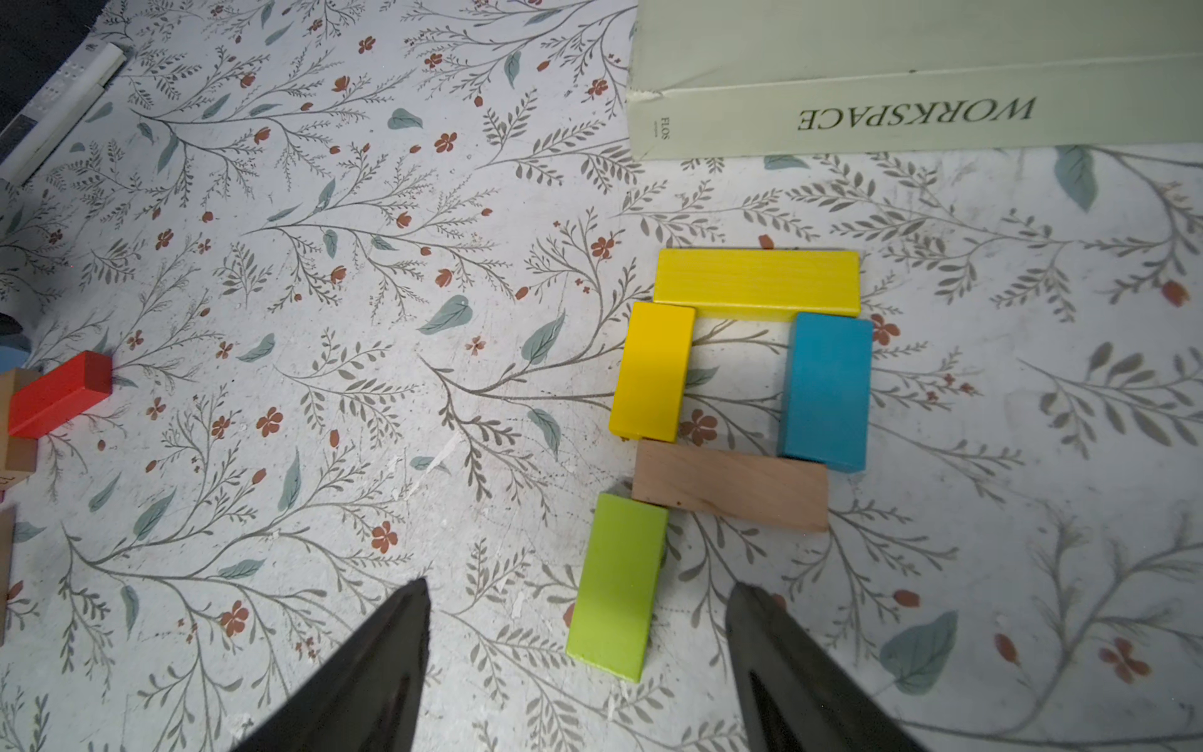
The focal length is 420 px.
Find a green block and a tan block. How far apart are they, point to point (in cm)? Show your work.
Green block: pixel (619, 586), depth ~ 16.9 cm
Tan block: pixel (729, 484), depth ~ 17.3 cm
Offset across the image ~ 5.9 cm
Depth offset = 17.3 - 16.9 = 0.4 cm
Total distance = sqrt(offset across the image**2 + depth offset**2) = sqrt(5.9**2 + 0.4**2) = 5.9 cm
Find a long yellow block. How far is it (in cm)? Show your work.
Position in the image: (755, 282)
Opposite edges: (655, 282), (860, 287)
Apparent span = sqrt((860 - 655)**2 + (287 - 282)**2) = 205 px
Real span ~ 9.0 cm
Distance from the camera = focal length * real span / apparent span = 420 * 9.0 / 205 = 18.4 cm
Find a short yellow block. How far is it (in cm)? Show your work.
Position in the image: (650, 371)
Opposite edges: (641, 439), (664, 304)
Apparent span = sqrt((664 - 641)**2 + (439 - 304)**2) = 137 px
Real span ~ 6.1 cm
Distance from the camera = focal length * real span / apparent span = 420 * 6.1 / 137 = 18.7 cm
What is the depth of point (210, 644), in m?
0.214
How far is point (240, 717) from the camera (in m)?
0.199
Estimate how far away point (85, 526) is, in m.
0.254
